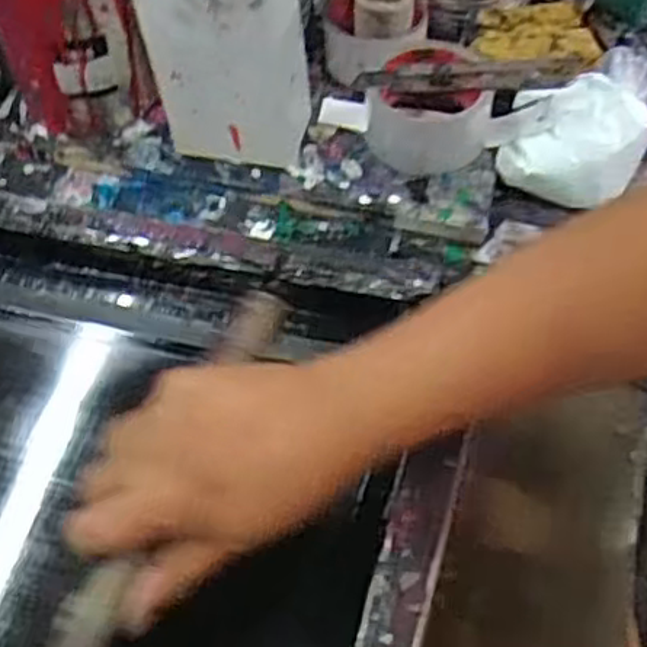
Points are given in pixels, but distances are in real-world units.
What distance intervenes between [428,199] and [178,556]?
0.341 meters

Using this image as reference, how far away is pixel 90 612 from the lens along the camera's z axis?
387mm

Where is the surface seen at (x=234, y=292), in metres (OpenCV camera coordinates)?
(-0.057, -0.020, 0.567)

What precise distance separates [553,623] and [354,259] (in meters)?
0.274

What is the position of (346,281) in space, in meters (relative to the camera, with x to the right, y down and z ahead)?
(0.014, -0.026, 0.542)

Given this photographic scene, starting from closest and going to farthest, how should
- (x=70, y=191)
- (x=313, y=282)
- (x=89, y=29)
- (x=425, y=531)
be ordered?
(x=425, y=531) < (x=313, y=282) < (x=89, y=29) < (x=70, y=191)

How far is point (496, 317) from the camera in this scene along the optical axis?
16.23 inches

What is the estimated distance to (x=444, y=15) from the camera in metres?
0.722

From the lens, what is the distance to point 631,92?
0.645 m

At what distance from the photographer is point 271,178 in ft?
2.157

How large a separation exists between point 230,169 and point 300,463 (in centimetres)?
32.2

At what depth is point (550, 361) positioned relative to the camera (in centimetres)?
41.3

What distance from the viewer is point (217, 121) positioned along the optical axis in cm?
63.2

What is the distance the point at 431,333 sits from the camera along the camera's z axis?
1.366 ft

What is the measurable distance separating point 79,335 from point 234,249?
0.120 metres

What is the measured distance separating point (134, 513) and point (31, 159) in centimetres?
39.9

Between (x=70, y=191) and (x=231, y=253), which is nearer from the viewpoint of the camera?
(x=231, y=253)

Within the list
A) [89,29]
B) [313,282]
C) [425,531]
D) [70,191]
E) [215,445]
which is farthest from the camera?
[70,191]

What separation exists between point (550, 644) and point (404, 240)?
11.29 inches

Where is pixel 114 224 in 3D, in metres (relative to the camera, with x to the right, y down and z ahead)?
(-0.142, -0.067, 0.594)

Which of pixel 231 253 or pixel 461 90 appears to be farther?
pixel 461 90

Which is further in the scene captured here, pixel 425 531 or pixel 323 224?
pixel 323 224

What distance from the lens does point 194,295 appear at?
57.8 cm
